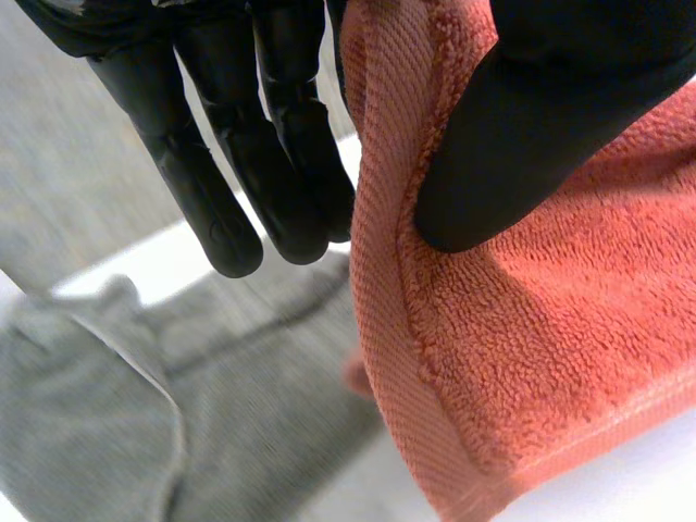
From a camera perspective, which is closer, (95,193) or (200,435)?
(200,435)

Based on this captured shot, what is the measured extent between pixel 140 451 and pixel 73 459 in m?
0.051

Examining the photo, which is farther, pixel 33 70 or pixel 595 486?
pixel 33 70

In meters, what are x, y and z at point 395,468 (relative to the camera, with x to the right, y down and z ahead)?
(0.026, 0.114, 0.237)

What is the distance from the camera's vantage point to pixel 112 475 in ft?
0.920

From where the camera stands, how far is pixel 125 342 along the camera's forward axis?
341 mm

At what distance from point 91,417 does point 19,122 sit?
465mm

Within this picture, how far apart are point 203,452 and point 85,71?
0.553m

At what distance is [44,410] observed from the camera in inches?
13.19

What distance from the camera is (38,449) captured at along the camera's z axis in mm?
307

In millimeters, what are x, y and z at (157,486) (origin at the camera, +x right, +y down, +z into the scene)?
(-121, 140, 267)

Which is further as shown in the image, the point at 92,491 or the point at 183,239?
the point at 183,239

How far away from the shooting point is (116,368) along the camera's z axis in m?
0.352

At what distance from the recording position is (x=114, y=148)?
62.4 cm

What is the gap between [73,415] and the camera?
0.325 m

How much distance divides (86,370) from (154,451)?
0.122 meters

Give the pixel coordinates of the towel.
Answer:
(523, 369)

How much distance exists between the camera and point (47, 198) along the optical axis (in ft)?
2.016
